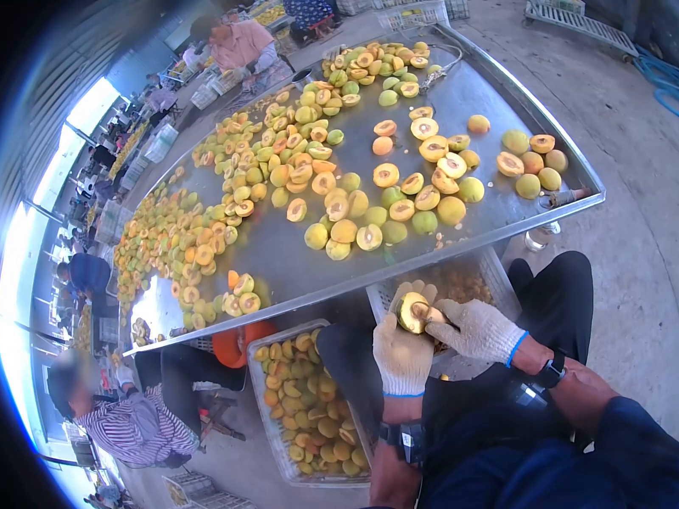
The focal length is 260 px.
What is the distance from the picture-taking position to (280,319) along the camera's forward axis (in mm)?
1111

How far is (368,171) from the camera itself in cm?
67.1

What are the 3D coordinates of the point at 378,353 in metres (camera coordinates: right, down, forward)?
(0.054, 0.144, 0.359)

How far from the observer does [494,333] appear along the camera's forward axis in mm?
301

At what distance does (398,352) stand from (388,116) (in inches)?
27.54

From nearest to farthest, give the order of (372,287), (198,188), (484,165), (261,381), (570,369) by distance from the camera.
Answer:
(570,369)
(484,165)
(372,287)
(261,381)
(198,188)

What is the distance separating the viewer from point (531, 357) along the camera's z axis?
0.868 feet

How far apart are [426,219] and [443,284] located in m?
0.444

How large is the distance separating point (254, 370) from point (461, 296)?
0.768m

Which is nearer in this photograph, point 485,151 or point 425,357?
point 425,357

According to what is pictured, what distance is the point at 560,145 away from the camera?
1.473 feet

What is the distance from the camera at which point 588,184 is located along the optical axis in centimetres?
38.0

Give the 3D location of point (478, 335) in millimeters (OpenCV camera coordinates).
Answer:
(188, 113, 312)

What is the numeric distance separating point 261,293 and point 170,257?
1.836 ft

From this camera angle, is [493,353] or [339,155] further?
[339,155]

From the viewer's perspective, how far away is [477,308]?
33.5cm

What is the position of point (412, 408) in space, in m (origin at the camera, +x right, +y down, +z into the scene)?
(0.102, 0.238, 0.340)

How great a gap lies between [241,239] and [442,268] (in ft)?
2.359

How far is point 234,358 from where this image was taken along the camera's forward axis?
0.953 meters

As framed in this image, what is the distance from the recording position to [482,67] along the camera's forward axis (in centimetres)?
66.0

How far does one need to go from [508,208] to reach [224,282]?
0.863m

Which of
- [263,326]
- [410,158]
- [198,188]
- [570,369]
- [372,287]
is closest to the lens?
[570,369]

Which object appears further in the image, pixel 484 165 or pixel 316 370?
pixel 316 370
